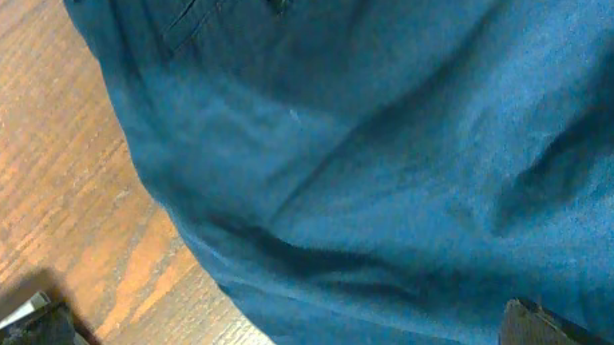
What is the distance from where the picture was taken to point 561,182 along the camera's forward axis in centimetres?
16.6

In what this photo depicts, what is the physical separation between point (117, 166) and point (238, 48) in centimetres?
11.9

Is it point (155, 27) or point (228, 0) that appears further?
point (155, 27)

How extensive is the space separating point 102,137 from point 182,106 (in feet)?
0.24

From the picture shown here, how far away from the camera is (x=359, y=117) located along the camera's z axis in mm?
197

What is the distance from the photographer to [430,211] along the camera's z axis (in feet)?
0.63

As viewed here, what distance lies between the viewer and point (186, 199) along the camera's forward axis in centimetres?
23.1

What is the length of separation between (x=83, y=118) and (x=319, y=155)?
6.52 inches

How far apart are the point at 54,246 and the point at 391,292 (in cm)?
21.6

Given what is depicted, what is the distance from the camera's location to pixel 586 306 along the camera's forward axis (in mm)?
179

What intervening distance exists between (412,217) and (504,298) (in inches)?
2.03

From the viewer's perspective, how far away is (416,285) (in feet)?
0.65

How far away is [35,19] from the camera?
0.27 meters

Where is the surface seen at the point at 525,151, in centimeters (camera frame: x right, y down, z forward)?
(8.4, -0.8, 17.1)

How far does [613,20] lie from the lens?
0.533ft

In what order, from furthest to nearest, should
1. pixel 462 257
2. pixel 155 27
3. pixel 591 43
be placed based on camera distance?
1. pixel 155 27
2. pixel 462 257
3. pixel 591 43

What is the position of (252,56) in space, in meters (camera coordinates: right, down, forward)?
(-0.027, -0.057, 0.213)

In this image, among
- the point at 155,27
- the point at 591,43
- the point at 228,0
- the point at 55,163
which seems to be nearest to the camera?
the point at 591,43

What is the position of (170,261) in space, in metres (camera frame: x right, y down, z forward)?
(-0.087, 0.056, 0.270)

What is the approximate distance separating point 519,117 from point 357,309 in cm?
10.9

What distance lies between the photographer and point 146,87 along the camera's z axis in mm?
240

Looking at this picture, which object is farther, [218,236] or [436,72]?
[218,236]

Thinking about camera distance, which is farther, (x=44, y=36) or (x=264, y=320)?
(x=44, y=36)
